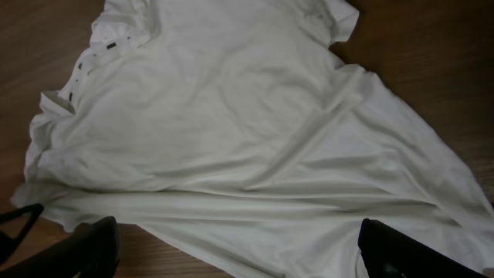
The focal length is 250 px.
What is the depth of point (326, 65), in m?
0.292
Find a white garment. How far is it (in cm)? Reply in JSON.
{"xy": [214, 136], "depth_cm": 34.8}
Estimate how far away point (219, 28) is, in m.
0.305
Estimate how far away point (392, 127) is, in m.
0.295
